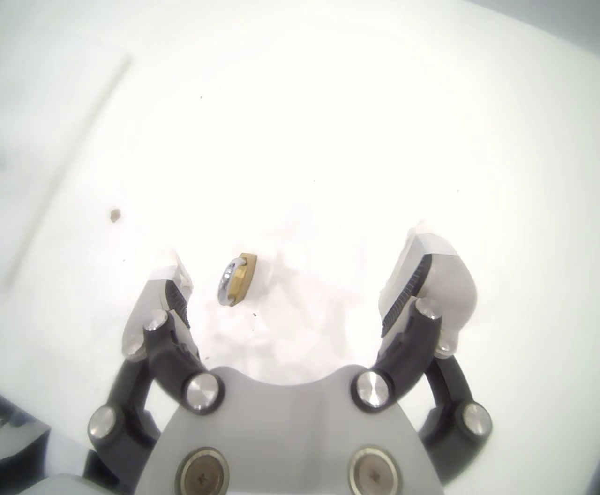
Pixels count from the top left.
So how far away from us is the spot at pixel (194,86) in this picture? 0.24 m
distance camera the spot at pixel (469,112) 0.22 m
Is the spot at pixel (192,132) farther from the camera than the spot at pixel (432,256), or is it the other way around? the spot at pixel (192,132)
Need to know the nearer one: the spot at pixel (284,300) or the spot at pixel (264,398). the spot at pixel (264,398)
Depth to the spot at pixel (99,226), please. 0.22 m
